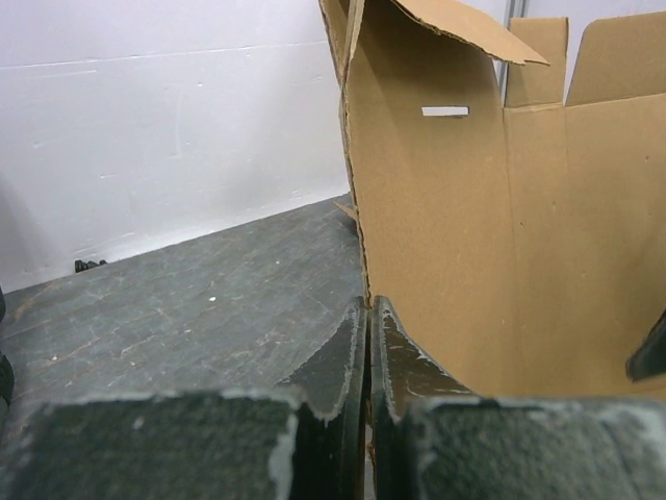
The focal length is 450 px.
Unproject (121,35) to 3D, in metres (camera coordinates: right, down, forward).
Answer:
(-0.240, -0.244, 0.535)

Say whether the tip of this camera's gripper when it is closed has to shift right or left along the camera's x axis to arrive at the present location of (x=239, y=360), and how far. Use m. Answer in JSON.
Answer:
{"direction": "left", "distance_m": 0.102}

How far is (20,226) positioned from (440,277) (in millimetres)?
541

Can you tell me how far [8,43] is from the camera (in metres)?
0.490

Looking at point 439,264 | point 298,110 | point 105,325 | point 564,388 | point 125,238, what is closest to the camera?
point 439,264

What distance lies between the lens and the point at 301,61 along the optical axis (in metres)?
0.657

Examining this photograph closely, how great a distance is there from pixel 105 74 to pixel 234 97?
15.5 centimetres

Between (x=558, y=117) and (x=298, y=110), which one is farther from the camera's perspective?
(x=298, y=110)

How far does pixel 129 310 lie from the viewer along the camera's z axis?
519 mm

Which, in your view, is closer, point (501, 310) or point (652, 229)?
point (501, 310)

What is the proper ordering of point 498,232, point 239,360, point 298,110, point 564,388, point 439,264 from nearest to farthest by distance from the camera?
point 439,264, point 498,232, point 564,388, point 239,360, point 298,110

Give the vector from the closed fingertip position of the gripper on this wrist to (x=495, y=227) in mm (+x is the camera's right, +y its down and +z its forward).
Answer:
(102, -35, 157)

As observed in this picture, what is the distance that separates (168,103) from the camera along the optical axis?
591mm

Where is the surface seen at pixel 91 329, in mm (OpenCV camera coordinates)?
(-252, 83, 495)

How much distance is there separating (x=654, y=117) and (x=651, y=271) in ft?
0.407

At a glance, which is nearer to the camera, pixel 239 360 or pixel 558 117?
pixel 558 117

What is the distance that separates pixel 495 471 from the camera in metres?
0.029

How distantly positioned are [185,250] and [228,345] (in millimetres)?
208

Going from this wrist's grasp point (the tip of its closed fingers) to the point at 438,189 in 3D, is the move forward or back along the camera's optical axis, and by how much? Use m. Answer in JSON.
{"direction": "forward", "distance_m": 0.088}

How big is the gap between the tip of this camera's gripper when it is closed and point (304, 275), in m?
0.416

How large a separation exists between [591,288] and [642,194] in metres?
0.085

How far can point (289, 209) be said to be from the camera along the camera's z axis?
2.423 ft

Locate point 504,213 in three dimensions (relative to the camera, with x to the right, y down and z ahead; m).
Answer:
(0.127, -0.027, 0.322)

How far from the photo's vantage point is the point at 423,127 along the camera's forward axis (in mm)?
224

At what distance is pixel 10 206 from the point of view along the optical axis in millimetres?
553

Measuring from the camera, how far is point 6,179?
1.772ft

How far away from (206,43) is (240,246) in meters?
0.262
